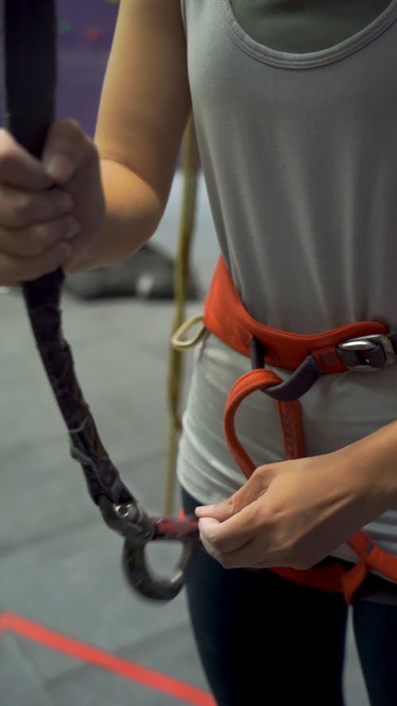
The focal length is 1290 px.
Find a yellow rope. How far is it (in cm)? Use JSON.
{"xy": [180, 300], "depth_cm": 178.4}
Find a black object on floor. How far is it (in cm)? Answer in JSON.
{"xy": [131, 278], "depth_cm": 468.0}
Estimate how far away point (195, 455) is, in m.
1.362
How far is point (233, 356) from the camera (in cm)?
130.3
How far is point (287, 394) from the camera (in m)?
1.208
